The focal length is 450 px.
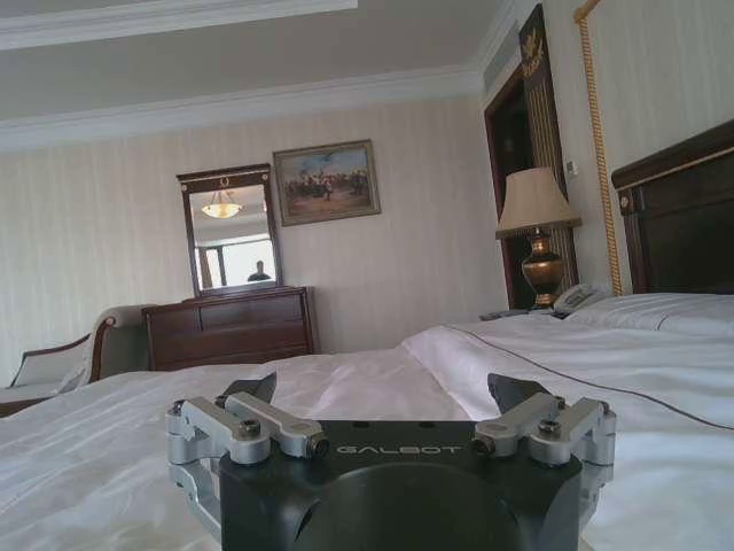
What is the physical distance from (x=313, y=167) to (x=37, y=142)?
2.16 m

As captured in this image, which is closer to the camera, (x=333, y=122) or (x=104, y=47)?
(x=104, y=47)

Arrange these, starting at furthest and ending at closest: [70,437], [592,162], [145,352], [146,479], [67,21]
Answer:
[145,352]
[67,21]
[592,162]
[70,437]
[146,479]

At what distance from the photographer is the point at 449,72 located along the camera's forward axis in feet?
11.54

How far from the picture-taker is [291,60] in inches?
121.45

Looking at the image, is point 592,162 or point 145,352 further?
point 145,352

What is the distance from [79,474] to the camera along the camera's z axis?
0.67 m

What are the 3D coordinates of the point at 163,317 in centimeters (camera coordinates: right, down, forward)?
(-134.0, 26.3, 302.4)

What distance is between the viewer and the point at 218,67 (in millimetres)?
3045

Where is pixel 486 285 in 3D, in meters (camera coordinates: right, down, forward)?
(0.972, 0.053, 3.507)

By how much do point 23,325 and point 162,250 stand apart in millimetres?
1210

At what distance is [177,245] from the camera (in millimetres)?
3476

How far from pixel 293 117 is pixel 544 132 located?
6.246 feet

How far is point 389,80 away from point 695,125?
2.46 m

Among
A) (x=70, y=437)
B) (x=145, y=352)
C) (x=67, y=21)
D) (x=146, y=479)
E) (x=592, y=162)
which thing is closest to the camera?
(x=146, y=479)

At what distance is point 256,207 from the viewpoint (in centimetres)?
345.8

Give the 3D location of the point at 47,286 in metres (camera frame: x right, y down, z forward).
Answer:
(-2.431, 0.062, 3.448)

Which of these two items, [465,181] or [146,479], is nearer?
[146,479]

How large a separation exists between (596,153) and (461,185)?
4.997ft

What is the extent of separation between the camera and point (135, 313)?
2.97 meters

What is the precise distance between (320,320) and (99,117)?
2339 millimetres

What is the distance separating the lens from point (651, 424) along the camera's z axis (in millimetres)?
453

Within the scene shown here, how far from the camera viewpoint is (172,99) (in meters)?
3.41
